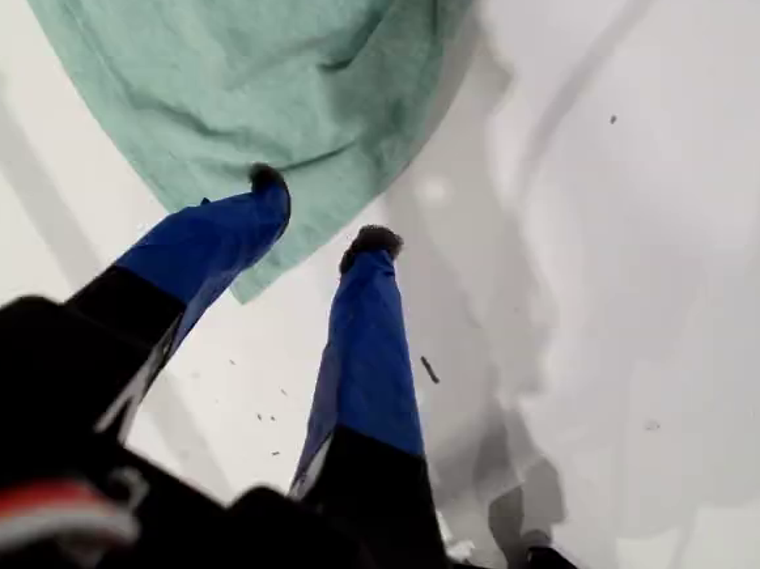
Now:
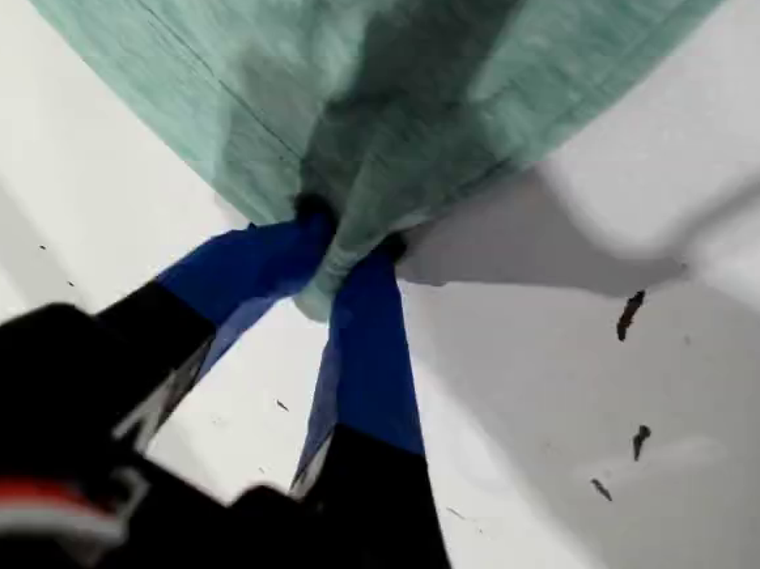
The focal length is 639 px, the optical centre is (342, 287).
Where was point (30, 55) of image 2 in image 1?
[119, 163]
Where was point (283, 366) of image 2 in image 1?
[235, 332]
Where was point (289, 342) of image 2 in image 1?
[240, 317]
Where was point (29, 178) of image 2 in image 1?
[95, 224]
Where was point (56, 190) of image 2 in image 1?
[112, 231]
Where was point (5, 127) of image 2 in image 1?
[89, 196]
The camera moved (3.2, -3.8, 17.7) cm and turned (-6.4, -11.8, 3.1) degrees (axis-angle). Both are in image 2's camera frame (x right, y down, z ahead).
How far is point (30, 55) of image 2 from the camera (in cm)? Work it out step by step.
Same point in image 1: (119, 163)
Lens distortion: small
Corrected for the turn = (119, 163) rotated by (6.4, 11.8, -3.1) degrees = (247, 104)
Disparity in x = 247 - 30 = 217 px
Pixels from centre = 247 - 342 = -95 px
Depth = (focal length · move right - pixels from centre · move ahead) / disparity = (639 · 3.2 - (-95) · 17.7) / 217 = (2044.8 - (-1681.5)) / 217 = 3726.3 / 217 = 17.2 cm
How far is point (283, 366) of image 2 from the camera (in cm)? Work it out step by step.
Same point in image 1: (235, 332)
Lens distortion: small
Corrected for the turn = (235, 332) rotated by (6.4, 11.8, -3.1) degrees = (368, 262)
Disparity in y = 262 - 366 = -104 px
Pixels from centre = 262 - 287 = -25 px
Depth = (focal length · move down - pixels from centre · move ahead) / disparity = (639 · (-3.8) - (-25) · 17.7) / (-104) = (-2428.2 - (-442.5)) / (-104) = -1985.7 / (-104) = 19.1 cm
